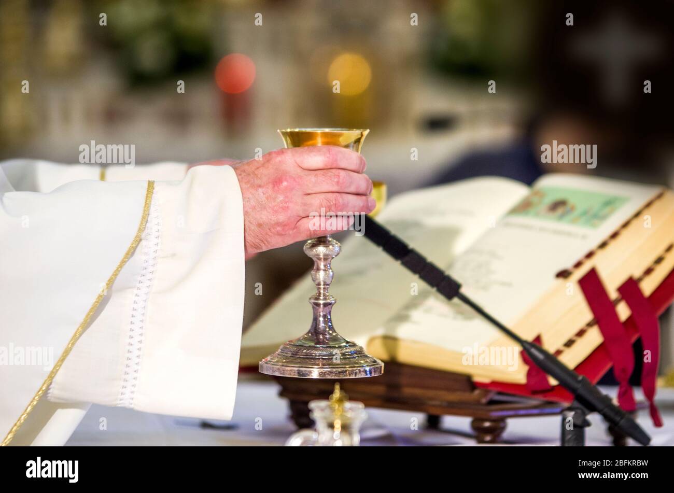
Operator: What's the distance from my viewpoint to the chalice at <321, 330>?
A) 1.2 metres
B) 0.8 metres
Robot: A
Operator: Range to the red ribbon bookmark at <647, 341>?
A) 1.4 metres
B) 0.8 metres
Robot: A
Operator: Distance of the microphone stand at <531, 349> from the lens?
A) 2.4 metres
B) 1.3 metres
C) 0.7 metres
Robot: B
Operator: What's the camera's distance to the spot at pixel <372, 268>?
A) 2.7 metres
B) 1.6 metres
C) 4.5 metres
Robot: B
Operator: In this picture, how far from the camera is the wooden book stand at <421, 398>?
A) 1.4 metres
B) 0.9 metres
Robot: A
